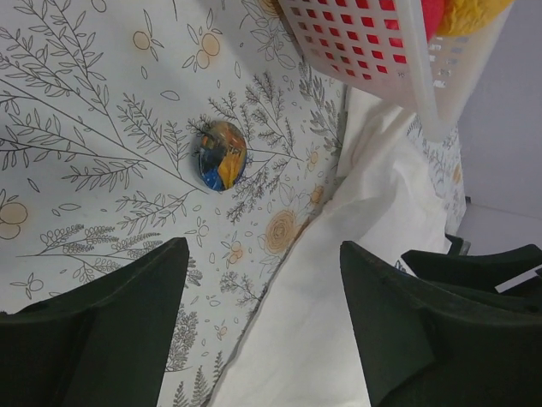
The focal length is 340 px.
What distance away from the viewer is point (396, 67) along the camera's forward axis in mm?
181

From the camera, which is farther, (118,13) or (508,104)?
(508,104)

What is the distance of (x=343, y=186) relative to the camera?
12.33 inches

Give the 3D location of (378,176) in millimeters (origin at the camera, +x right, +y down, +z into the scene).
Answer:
(104, -26, 328)

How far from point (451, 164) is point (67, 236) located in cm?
69.1

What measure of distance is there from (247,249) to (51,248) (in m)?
0.137

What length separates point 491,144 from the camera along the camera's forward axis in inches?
26.56

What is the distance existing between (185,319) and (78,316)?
7.00 inches

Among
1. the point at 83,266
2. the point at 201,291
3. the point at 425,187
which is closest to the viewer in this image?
the point at 83,266

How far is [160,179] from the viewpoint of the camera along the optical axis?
0.188 m

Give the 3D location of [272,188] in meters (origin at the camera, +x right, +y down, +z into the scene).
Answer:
(0.001, -0.011, 0.265)

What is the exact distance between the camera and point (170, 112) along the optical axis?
0.183m

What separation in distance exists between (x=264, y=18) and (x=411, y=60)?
10.6cm

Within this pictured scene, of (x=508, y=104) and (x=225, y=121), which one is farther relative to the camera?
(x=508, y=104)

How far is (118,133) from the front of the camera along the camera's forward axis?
0.164 metres

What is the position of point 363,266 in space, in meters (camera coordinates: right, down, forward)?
(0.031, 0.021, 0.114)

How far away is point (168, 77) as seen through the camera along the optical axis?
17.6 centimetres

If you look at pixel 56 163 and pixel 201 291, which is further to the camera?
pixel 201 291

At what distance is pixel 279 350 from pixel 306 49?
0.275 metres

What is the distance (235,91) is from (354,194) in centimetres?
15.2

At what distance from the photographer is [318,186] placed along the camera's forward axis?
31.6cm

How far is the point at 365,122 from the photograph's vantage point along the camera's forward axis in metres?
0.319

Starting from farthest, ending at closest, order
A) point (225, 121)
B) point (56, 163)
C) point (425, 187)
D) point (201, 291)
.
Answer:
point (425, 187) → point (201, 291) → point (225, 121) → point (56, 163)
